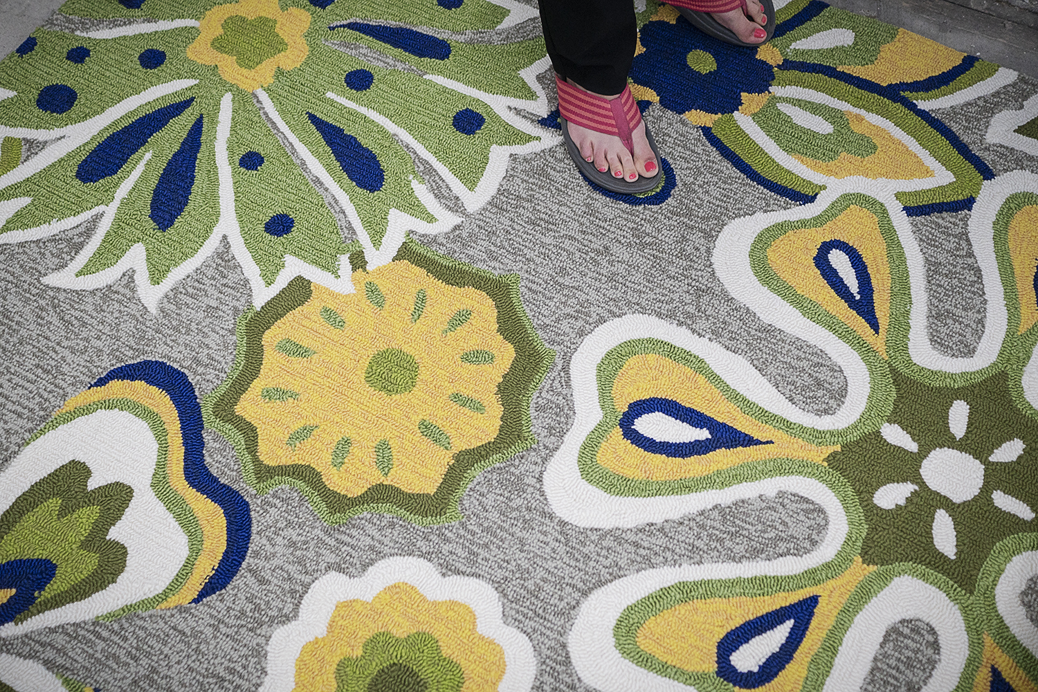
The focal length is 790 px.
lens-to-flip flop sandal at (606, 124) distance (meters) ... 1.135
camera range to the surface at (410, 287) (meters) ... 1.093
distance from the surface at (238, 173) to the flip flop sandal at (606, 124) (meters) ... 0.544
viewer distance to the surface at (299, 305) (meters) ... 1.085
sensor-to-surface at (238, 173) distance (meters) ... 1.169
sensor-to-surface at (108, 221) distance (meters) ... 1.141
